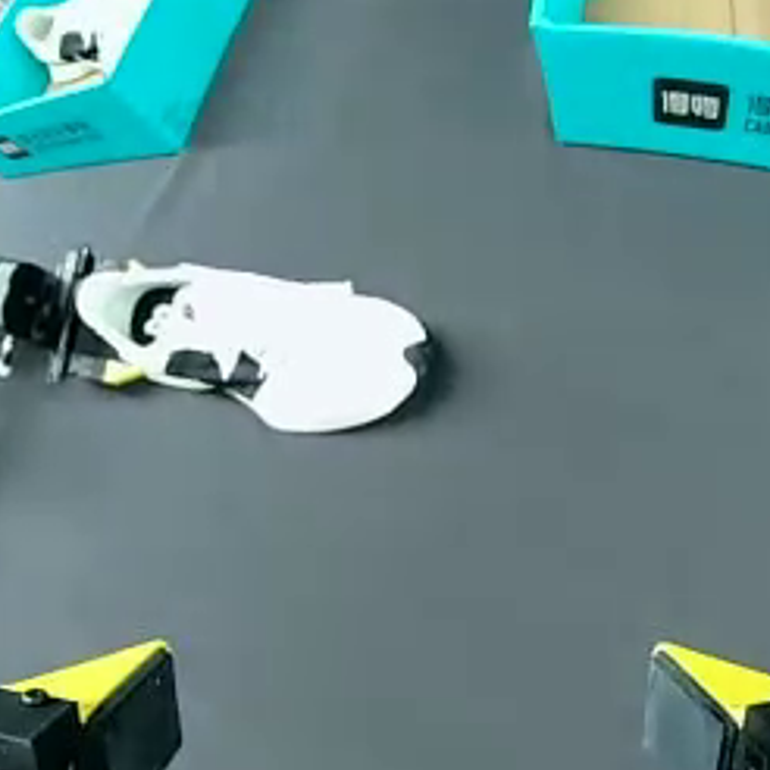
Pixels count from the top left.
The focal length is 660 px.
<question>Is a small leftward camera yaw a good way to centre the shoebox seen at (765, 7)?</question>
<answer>No</answer>
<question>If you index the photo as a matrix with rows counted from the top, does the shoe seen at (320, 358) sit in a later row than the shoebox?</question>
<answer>Yes</answer>
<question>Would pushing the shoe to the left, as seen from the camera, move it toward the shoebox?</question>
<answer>No</answer>
